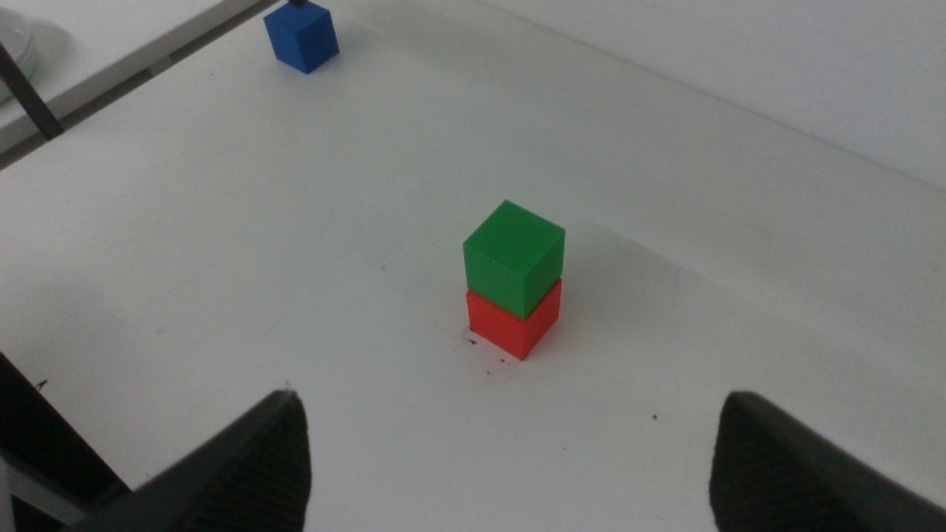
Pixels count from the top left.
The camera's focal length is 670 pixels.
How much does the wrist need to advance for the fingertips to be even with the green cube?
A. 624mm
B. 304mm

B. 304mm

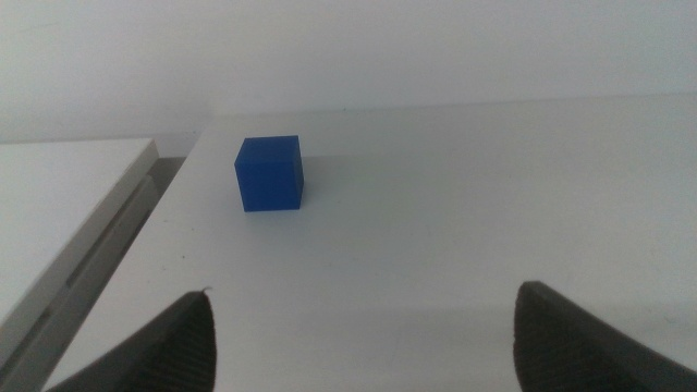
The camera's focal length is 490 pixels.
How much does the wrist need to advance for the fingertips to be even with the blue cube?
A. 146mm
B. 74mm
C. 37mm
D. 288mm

D. 288mm

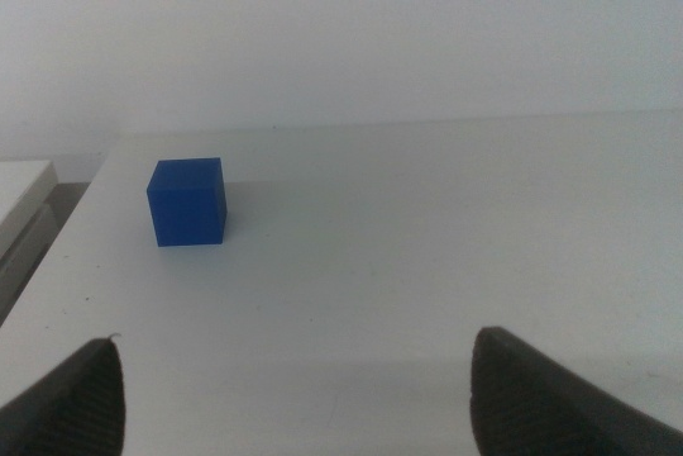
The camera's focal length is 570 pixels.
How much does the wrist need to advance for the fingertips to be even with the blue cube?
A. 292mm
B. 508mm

A. 292mm

